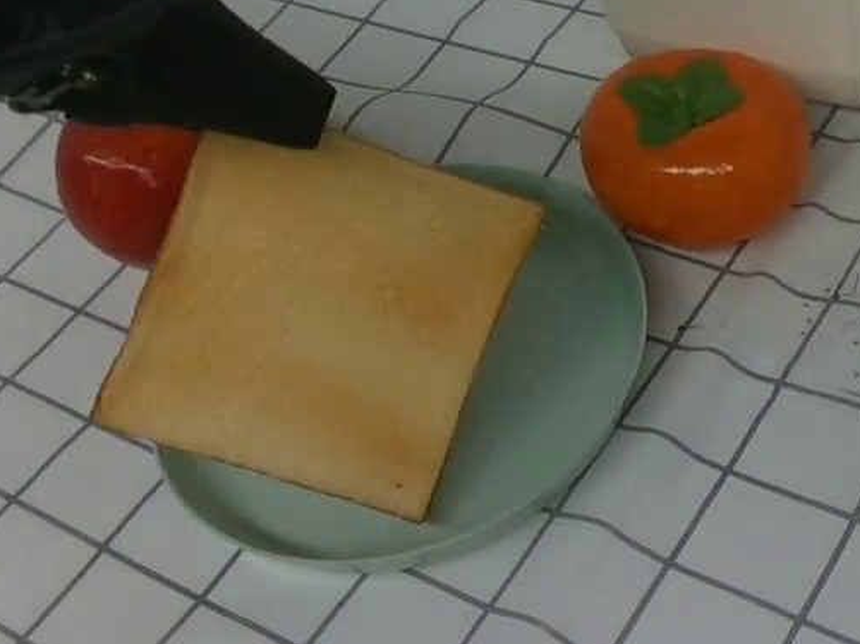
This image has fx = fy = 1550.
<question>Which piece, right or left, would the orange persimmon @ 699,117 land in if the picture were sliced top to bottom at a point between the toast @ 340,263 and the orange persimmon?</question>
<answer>right</answer>
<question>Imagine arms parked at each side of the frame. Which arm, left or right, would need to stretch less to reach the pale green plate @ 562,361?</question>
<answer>right</answer>
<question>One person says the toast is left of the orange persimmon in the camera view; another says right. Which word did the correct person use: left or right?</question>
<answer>left</answer>
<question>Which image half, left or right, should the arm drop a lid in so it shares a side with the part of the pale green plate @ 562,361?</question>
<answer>right</answer>
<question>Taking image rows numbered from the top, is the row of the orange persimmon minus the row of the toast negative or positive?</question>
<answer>negative</answer>
